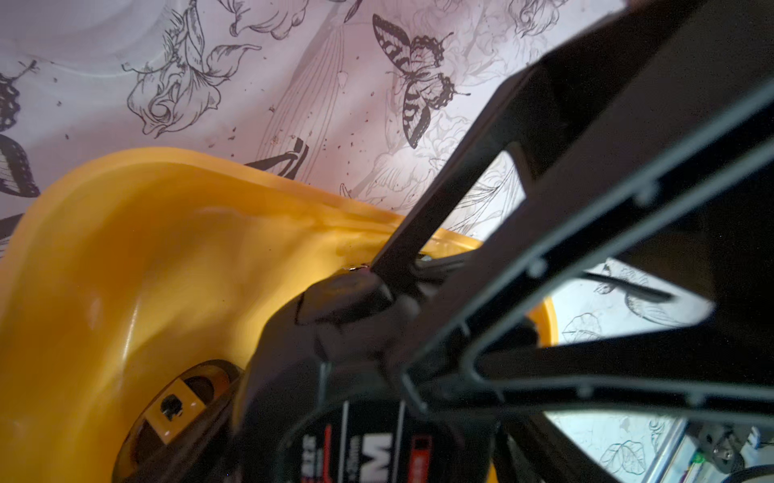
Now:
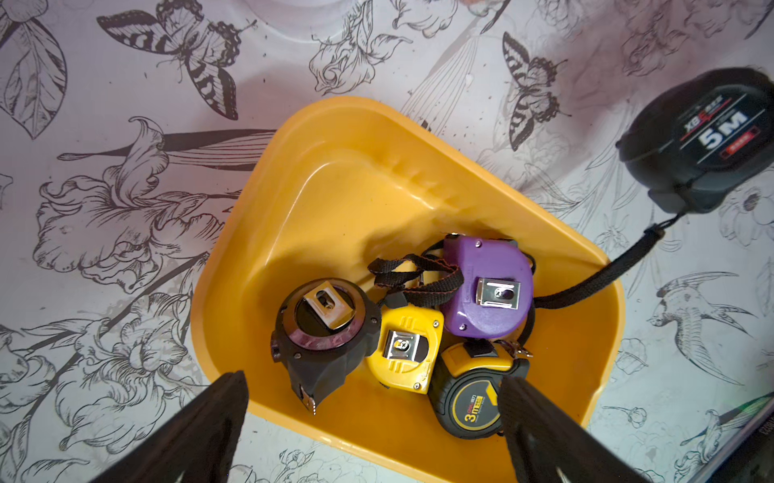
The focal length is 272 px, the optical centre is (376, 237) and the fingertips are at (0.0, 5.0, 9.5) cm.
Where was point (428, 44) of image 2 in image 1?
[282, 47]
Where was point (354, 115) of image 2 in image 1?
[153, 169]
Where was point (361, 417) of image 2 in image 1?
out of view
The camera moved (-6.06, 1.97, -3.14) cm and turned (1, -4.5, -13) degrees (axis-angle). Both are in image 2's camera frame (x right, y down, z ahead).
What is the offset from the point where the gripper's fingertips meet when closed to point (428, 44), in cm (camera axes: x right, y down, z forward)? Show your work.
In image 1: (282, 47)
Lens distortion: small
Corrected for the turn = (282, 47) rotated by (-1, 4.5, 13) degrees = (349, 44)
Shift in x = 349 - 428 = -79 px
Pixels from centre = 349 - 376 = -27 px
Depth = (focal length * move right - pixels from centre * move ahead) / shift = (272 * (-6.06) - (-27) * (-3.14)) / (-79) = (-1648.32 - 84.78) / (-79) = -1733.1 / (-79) = 21.9 cm
Right of the camera ≈ 4.2 cm
Down from the camera ≈ -14.6 cm
Offset = (right, down, depth) - fingertips = (4.2, -14.6, 21.9) - (0.0, 5.0, 9.5) = (4.2, -19.6, 12.4) cm
Would the fingertips close on that exact spot? no
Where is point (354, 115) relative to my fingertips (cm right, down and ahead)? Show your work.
In image 1: (153, 169)
Lens distortion: small
Corrected for the turn = (153, 169) rotated by (-1, 4.5, 13) degrees = (206, 134)
Shift in x = 206 - 354 = -148 px
Pixels from centre = 206 - 376 = -170 px
Depth = (focal length * move right - pixels from centre * move ahead) / shift = (272 * (-6.06) - (-170) * (-3.14)) / (-148) = (-1648.32 - 533.8) / (-148) = -2182.12 / (-148) = 14.7 cm
Right of the camera ≈ -1.2 cm
Down from the camera ≈ -6.2 cm
Offset = (right, down, depth) - fingertips = (-1.2, -6.2, 14.7) - (0.0, 5.0, 9.5) = (-1.2, -11.2, 5.2) cm
Would the fingertips close on that exact spot? no
